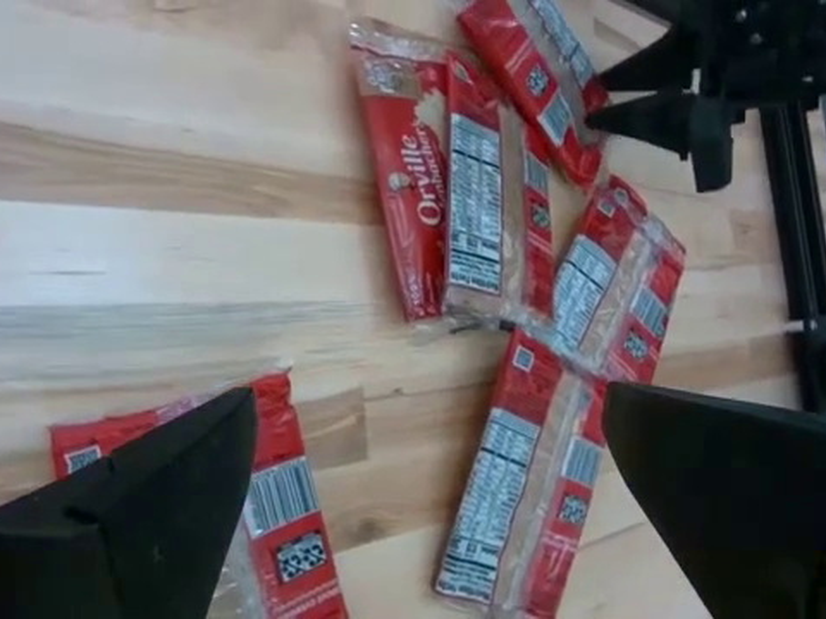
Teleop check — nudging the hand 0.05 m forward, would it still be short of the red popcorn bag seen at <279, 582>?
A) No
B) Yes
-> B) Yes
how much up/down does the arm need to go, in the gripper's own frame, to face the red popcorn bag seen at <279, 582> straight on
A) down: 0.153 m
B) up: 0.153 m
-> A) down: 0.153 m
is the packet seen at <501, 257> left of the jaws
A) No
B) Yes
-> A) No
How much lateral travel brings the tool tip in line with the red popcorn bag seen at <279, 582>?
A) left: 0.057 m
B) right: 0.057 m
-> A) left: 0.057 m
